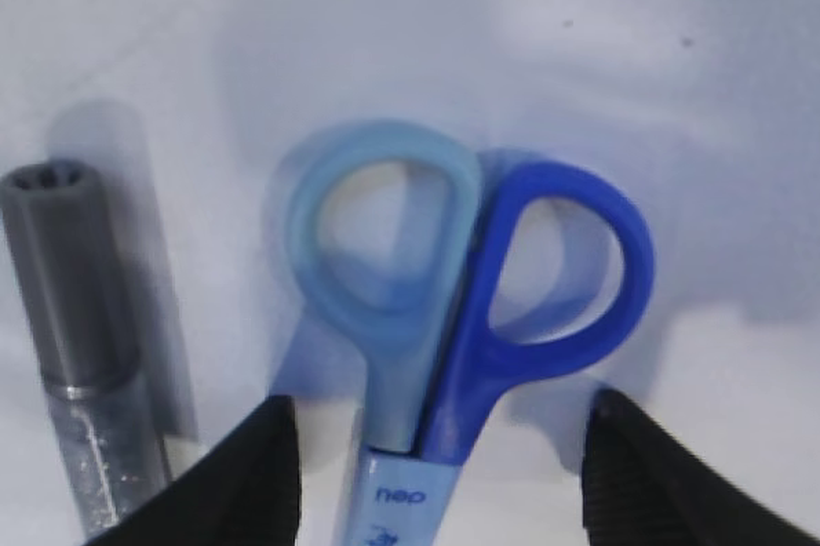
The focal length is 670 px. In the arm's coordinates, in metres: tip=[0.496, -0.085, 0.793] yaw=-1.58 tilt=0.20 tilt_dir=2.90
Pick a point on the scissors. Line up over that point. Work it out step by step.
Scissors: at (438, 366)
Where the gripper would land: (437, 412)
Offset right in the picture ≈ 0.001 m
Offset up in the picture ≈ 0.016 m
Picture right, in the arm's axes = (cos(yaw), sin(yaw)) = (cos(-1.58), sin(-1.58)) = (-0.009, -1.000)
Picture up, in the arm's axes = (-sin(yaw), cos(yaw)) = (1.000, -0.009)
Move = offset right * picture right + offset up * picture up = 0.001 * (-0.009, -1.000) + 0.016 * (1.000, -0.009) = (0.016, -0.001) m
Goal = tip + move = (0.496, -0.085) + (0.016, -0.001) = (0.512, -0.086) m
Distance to move = sqrt(0.016^2 + (-0.001)^2) = 0.016 m
Lined up before moving (within 0.02 m)? 0.016 < 0.02, so yes
